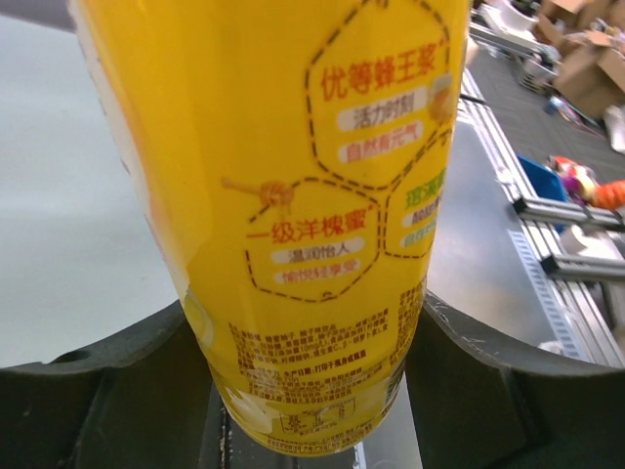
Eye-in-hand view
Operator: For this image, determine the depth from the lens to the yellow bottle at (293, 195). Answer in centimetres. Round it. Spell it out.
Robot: six centimetres
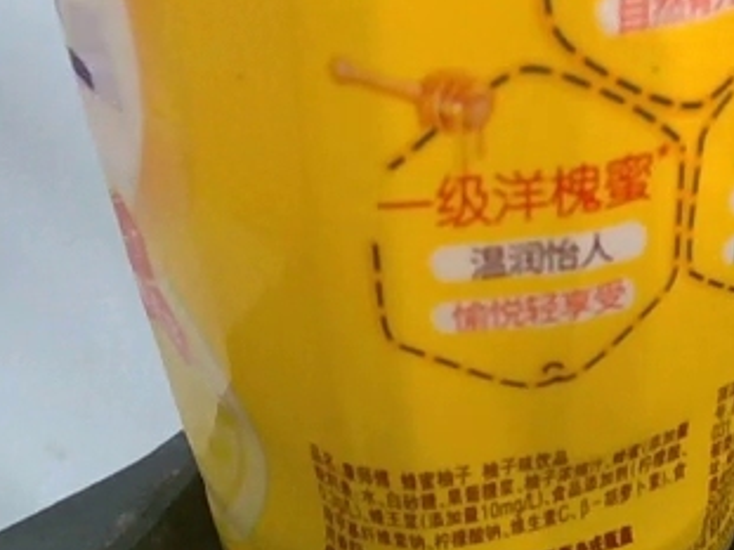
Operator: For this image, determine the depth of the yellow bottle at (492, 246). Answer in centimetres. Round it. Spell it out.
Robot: six centimetres
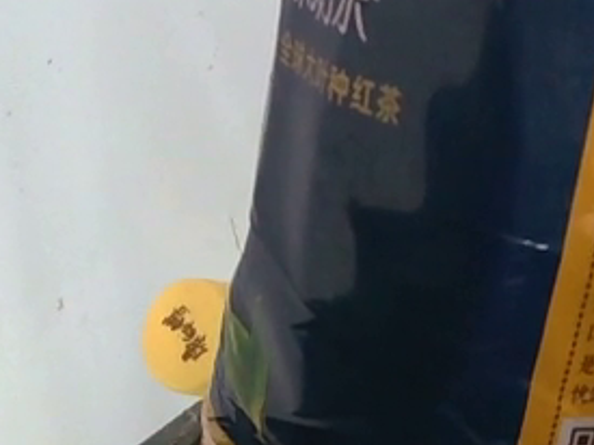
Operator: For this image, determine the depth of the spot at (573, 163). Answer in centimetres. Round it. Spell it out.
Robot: seven centimetres
